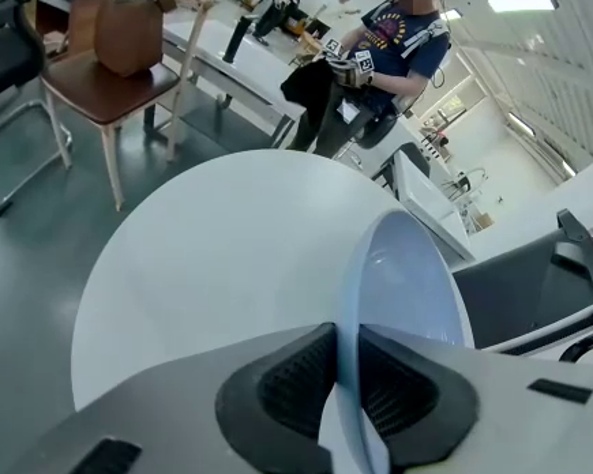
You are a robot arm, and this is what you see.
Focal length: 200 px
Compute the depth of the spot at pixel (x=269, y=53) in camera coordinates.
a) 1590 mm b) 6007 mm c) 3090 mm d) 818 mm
d)
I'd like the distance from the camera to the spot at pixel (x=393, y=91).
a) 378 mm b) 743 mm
b)
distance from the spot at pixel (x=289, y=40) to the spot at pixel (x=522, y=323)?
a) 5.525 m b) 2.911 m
a)
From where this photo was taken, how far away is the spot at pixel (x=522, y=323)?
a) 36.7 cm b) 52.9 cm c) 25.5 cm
a)
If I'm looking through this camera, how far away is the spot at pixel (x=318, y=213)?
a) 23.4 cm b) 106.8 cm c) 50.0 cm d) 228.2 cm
a)
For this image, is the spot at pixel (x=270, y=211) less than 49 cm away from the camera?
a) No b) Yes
b)
